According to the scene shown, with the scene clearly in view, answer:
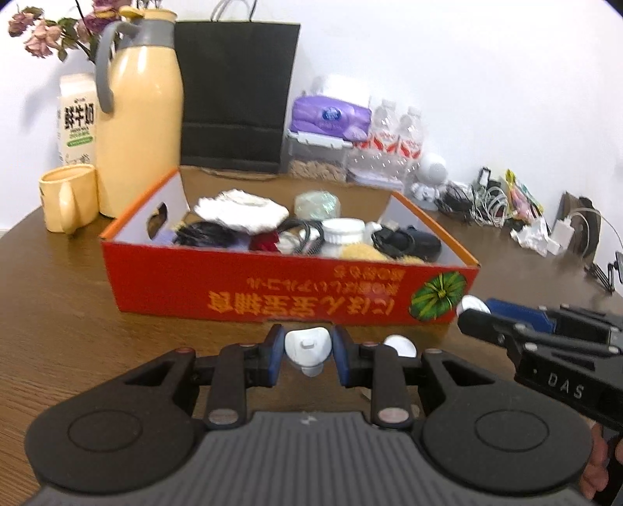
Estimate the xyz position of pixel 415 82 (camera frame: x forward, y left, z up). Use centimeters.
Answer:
(56.1, -24.9, 42.0)

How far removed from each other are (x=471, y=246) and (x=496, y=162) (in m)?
0.406

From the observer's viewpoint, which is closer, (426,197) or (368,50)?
(368,50)

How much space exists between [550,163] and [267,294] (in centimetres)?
106.9

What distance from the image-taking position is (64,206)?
260 millimetres

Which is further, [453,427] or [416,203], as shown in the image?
[416,203]

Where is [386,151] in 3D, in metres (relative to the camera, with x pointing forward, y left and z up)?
(0.593, -0.169, 0.239)

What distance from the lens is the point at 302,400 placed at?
7.17 inches

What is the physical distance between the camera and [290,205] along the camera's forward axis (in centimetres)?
42.5

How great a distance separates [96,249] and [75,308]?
11.2cm

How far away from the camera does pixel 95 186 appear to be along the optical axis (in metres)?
0.336

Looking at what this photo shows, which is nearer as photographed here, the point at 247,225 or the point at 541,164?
the point at 247,225

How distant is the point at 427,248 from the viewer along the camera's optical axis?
286 millimetres

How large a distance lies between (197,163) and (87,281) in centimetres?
32.2

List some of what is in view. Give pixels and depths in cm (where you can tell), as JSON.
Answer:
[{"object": "red cardboard box", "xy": [273, 296], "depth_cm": 22.3}, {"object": "yellow mug", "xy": [68, 196], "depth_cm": 26.6}, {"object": "small white plastic flip cap", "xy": [308, 346]}, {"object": "black paper bag", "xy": [234, 97], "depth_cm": 43.9}, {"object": "yellow thermos", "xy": [138, 124], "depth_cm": 30.9}, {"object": "milk carton", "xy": [78, 116], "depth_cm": 33.4}]

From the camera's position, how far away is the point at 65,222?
0.873 feet

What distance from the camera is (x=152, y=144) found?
337 mm

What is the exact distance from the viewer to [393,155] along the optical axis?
23.64 inches
